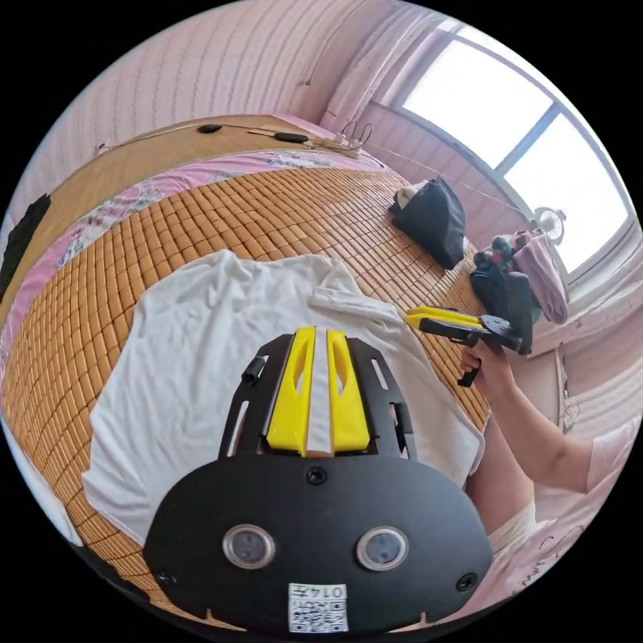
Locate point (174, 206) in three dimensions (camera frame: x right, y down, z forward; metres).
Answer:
(-0.318, -0.257, 0.275)

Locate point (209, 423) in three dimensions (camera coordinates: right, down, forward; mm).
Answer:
(-135, 114, 182)

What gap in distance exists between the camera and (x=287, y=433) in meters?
0.06

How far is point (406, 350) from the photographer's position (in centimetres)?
31.3

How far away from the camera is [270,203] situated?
0.36 m

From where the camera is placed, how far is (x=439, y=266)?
19.40 inches

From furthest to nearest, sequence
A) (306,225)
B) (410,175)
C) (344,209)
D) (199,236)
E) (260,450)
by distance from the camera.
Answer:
(410,175) → (344,209) → (306,225) → (199,236) → (260,450)

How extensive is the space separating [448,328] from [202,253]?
0.38 metres

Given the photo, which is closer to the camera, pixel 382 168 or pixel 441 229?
pixel 441 229

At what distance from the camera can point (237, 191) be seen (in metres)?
0.35

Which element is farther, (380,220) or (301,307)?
(380,220)

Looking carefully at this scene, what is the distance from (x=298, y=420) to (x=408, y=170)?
1.76 m

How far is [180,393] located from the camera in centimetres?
18.3

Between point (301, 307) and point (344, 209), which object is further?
point (344, 209)

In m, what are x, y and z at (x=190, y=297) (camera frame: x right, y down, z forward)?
(-0.190, -0.042, 0.228)

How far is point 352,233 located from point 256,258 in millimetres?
234

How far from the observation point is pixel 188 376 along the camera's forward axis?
0.635 feet

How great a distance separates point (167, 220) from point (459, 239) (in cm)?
76.1

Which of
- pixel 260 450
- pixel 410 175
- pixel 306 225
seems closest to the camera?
pixel 260 450

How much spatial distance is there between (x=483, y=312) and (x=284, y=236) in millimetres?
644

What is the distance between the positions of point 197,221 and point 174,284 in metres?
0.16

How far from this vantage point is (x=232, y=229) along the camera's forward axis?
0.978ft

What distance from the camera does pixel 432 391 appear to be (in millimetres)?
294
